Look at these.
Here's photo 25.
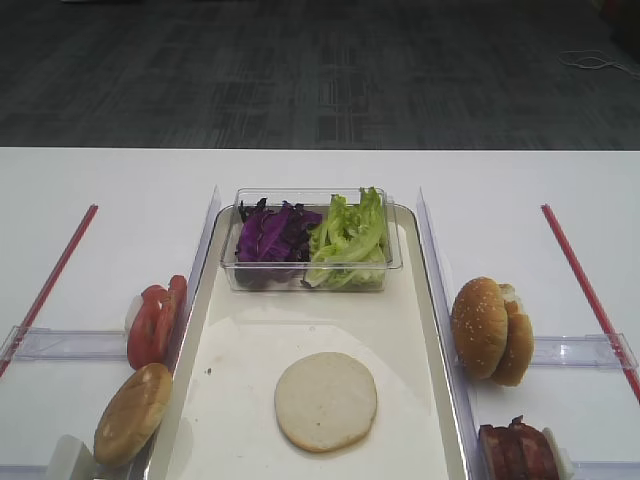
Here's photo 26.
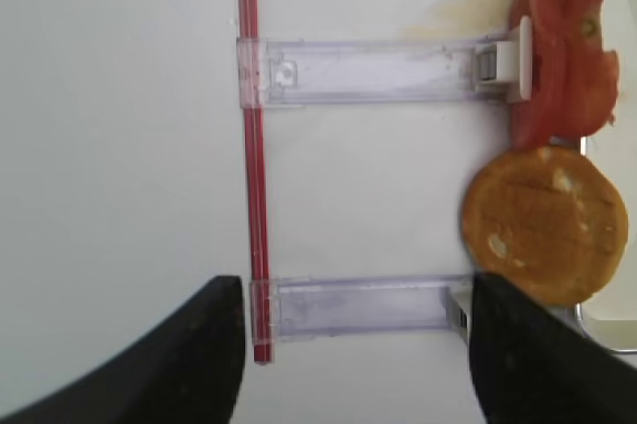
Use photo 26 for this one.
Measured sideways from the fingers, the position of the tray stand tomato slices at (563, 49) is 3.9 in to the right.
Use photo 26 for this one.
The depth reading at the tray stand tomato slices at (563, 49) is 10.1 in.
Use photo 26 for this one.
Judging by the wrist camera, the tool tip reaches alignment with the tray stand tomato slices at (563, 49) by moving up.
